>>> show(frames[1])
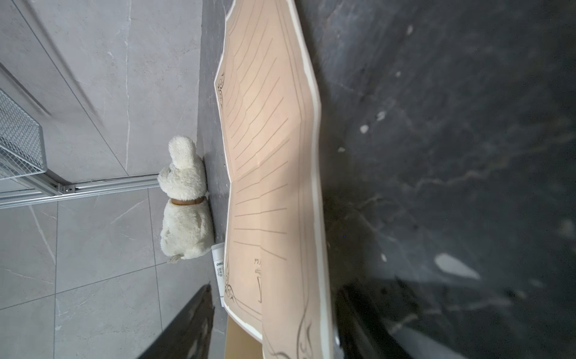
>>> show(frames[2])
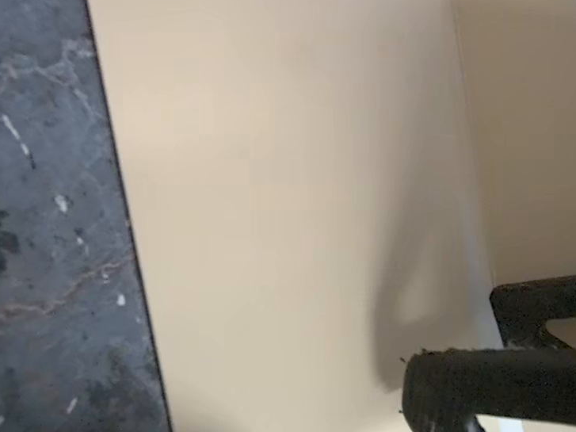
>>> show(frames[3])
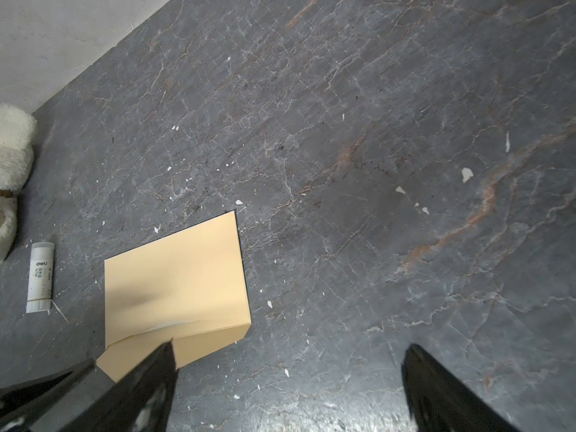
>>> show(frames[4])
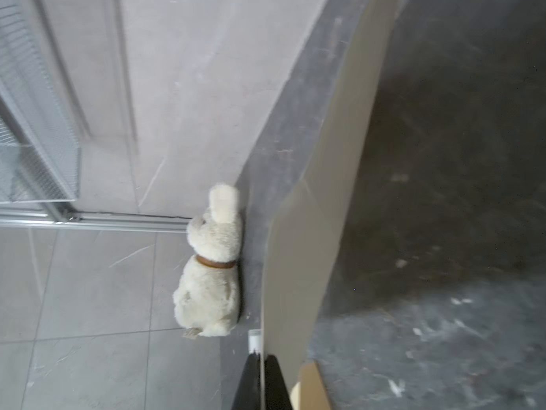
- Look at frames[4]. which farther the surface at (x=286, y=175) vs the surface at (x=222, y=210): the surface at (x=222, y=210)
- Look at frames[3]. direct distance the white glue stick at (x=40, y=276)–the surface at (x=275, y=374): 40 cm
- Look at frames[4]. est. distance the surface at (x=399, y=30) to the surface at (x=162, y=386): 81 cm
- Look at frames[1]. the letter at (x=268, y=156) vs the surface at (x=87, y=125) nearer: the letter at (x=268, y=156)
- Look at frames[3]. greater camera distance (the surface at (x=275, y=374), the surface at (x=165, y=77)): the surface at (x=165, y=77)
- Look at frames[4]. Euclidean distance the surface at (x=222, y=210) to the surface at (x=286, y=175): 17 cm
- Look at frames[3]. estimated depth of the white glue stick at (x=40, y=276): 37 cm
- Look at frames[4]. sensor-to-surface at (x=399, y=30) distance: 19 cm
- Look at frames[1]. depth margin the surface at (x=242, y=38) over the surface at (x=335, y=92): 8 cm
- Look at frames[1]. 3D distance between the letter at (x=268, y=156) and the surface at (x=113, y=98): 45 cm
